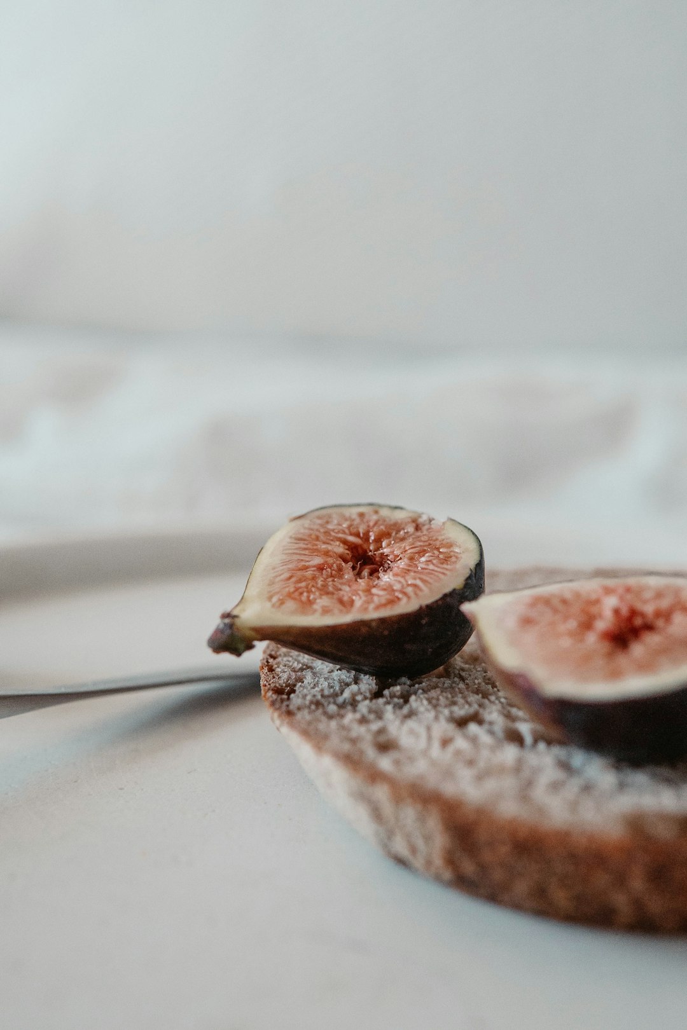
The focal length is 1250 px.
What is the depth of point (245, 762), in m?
0.261
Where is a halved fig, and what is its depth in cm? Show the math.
Pixel: (360, 589)
Edge pixels: (221, 616), (482, 577)
Size in the image = sqrt((482 - 221)^2 + (616 - 577)^2) = 264 px
Real size: about 5.2 cm
Depth = focal length * real size / size in the image = 1250 * 5.2 / 264 = 24.6 cm
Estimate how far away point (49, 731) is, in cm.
27.2
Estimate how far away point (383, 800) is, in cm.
21.6
